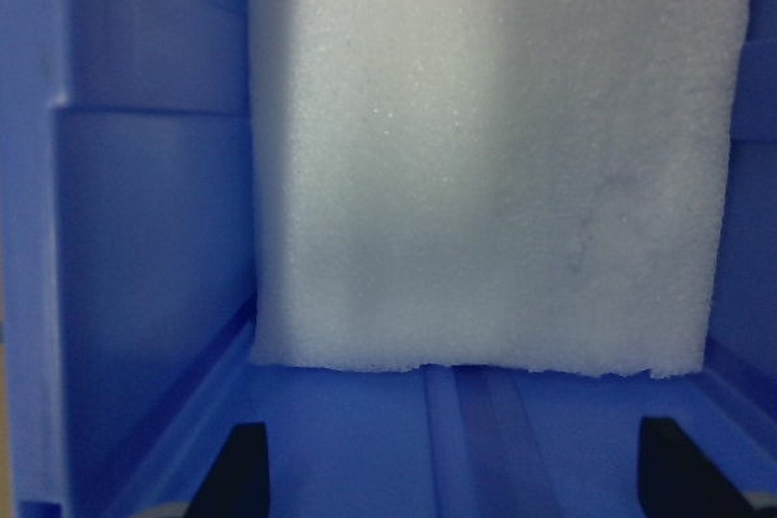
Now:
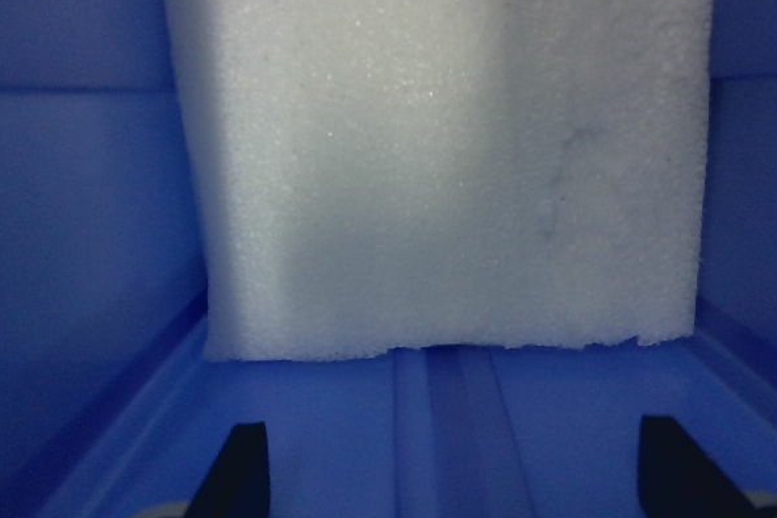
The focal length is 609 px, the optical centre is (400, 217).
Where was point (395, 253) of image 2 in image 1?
[435, 276]
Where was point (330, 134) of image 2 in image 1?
[386, 165]
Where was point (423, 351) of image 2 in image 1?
[452, 369]
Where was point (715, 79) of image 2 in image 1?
[735, 141]
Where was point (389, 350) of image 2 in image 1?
[421, 366]
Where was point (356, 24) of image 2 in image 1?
[418, 69]
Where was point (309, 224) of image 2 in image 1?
[359, 244]
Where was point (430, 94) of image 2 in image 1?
[479, 135]
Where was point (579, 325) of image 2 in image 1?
[597, 355]
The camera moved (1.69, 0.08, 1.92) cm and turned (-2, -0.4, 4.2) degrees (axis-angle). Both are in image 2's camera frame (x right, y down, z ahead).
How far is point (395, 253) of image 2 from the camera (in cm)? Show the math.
Match in image 1: (435, 276)
Lens distortion: small
Without the rotation = (435, 276) rotated by (2, 0.4, -4.2) degrees = (443, 252)
Disparity in x = 443 - 395 = 48 px
Pixels from centre = 443 - 400 = 43 px
Depth = (focal length · move right - pixels from centre · move ahead) / disparity = (609 · 1.69 - 43 · 1.92) / 48 = (1029.21 - 82.56) / 48 = 946.65 / 48 = 19.7 cm
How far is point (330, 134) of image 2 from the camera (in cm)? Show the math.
Match in image 1: (386, 165)
Lens distortion: small
Without the rotation = (386, 165) rotated by (2, 0.4, -4.2) degrees = (386, 145)
Disparity in x = 386 - 330 = 56 px
Pixels from centre = 386 - 400 = -14 px
Depth = (focal length · move right - pixels from centre · move ahead) / disparity = (609 · 1.69 - (-14) · 1.92) / 56 = (1029.21 - (-26.88)) / 56 = 1056.09 / 56 = 18.9 cm
